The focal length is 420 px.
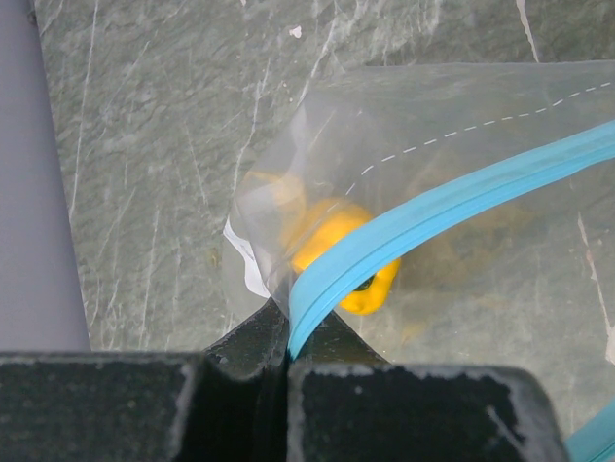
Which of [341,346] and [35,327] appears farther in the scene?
[35,327]

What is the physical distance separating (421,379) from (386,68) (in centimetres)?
35.5

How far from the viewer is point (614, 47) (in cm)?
28.7

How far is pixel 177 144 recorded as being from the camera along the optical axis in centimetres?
43.6

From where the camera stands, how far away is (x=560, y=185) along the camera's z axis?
30.0 centimetres

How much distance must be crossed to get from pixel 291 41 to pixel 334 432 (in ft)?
1.321

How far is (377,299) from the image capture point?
0.936ft

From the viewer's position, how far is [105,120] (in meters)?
0.475

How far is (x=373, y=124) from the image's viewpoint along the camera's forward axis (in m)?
0.350

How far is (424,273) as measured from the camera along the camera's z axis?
1.111 ft

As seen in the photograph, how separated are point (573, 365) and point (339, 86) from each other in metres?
0.287

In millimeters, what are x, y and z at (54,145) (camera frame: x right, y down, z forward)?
(-305, -102, 512)

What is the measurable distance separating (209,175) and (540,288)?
310 mm

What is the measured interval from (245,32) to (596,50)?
0.296 meters

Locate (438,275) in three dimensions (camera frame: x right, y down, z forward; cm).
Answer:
(10.5, 3.6, 33.4)

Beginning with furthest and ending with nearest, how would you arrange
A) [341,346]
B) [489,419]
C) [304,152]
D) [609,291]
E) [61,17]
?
1. [61,17]
2. [304,152]
3. [609,291]
4. [341,346]
5. [489,419]

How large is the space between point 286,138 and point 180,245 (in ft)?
0.514

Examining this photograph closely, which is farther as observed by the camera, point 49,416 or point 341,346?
point 341,346

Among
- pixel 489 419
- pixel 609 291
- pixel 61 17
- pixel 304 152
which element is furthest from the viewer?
pixel 61 17

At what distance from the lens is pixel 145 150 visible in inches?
17.83

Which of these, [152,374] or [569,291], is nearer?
[152,374]

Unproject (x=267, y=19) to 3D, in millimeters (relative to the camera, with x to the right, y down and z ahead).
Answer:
(-38, -199, 396)

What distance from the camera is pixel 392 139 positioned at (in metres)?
0.341
